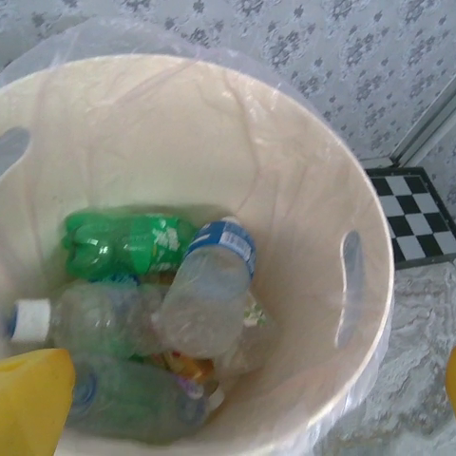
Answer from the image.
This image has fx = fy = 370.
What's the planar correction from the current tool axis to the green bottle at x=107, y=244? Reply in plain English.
To line the gripper up with the green bottle at x=107, y=244 in its own frame, it should move 5.2in to the left and 3.3in down.
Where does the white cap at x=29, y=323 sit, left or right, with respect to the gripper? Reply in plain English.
For alignment with the white cap at x=29, y=323, the direction of travel is left.
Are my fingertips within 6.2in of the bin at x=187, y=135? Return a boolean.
false
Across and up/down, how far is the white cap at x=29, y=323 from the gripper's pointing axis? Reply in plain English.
The alignment correction needed for the white cap at x=29, y=323 in gripper coordinates is 6.3in to the left and 4.0in down.
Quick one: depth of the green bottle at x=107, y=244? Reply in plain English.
Judging by eye, the green bottle at x=107, y=244 is 13.0in from the camera.
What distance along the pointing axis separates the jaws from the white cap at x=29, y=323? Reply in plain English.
Projected onto the approach axis, the distance from the fingertips to the white cap at x=29, y=323 comes to 5.4in.
